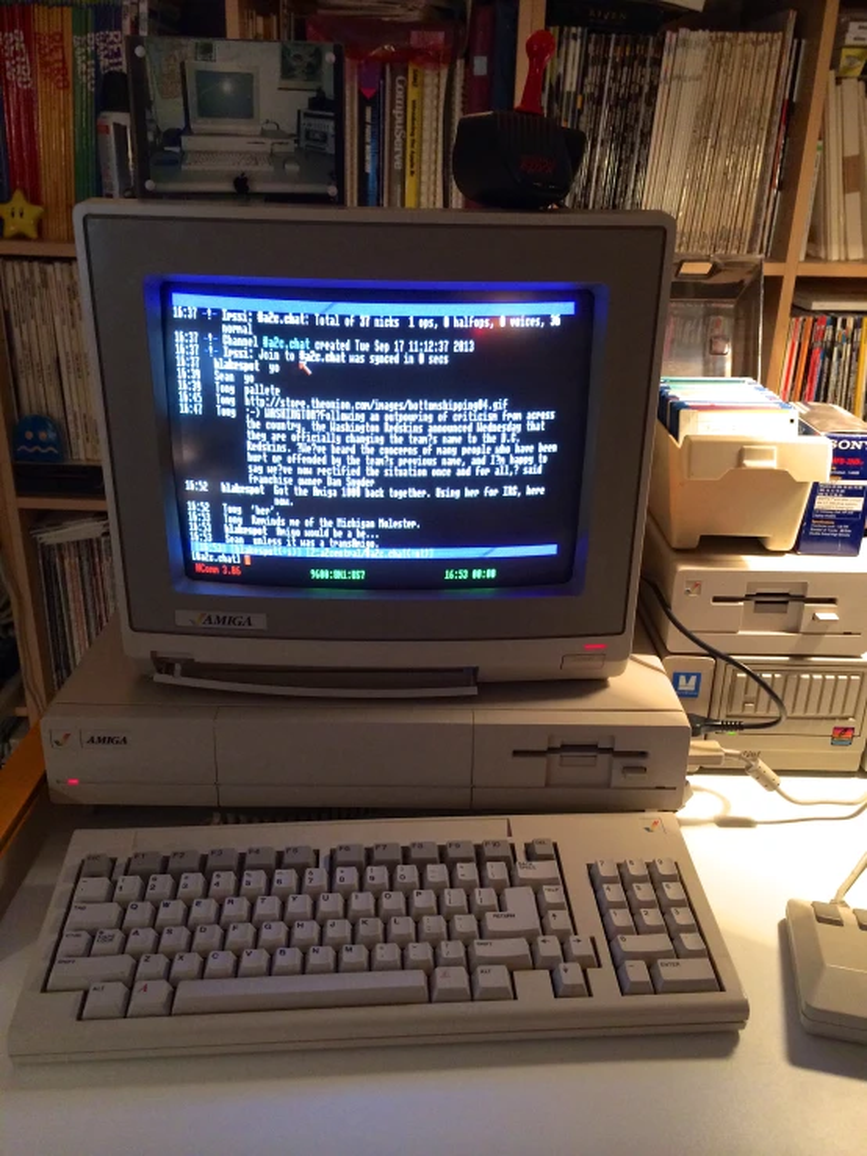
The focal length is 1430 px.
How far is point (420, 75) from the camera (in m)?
1.384
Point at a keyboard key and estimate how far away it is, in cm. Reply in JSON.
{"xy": [304, 994], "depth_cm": 86.7}
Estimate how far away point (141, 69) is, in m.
0.975
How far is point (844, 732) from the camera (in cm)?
111.9
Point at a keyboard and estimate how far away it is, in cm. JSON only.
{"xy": [371, 939], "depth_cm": 90.0}
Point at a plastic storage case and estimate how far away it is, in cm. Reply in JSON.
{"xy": [734, 485], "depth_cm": 109.7}
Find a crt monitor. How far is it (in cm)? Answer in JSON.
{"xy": [373, 437], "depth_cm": 97.7}
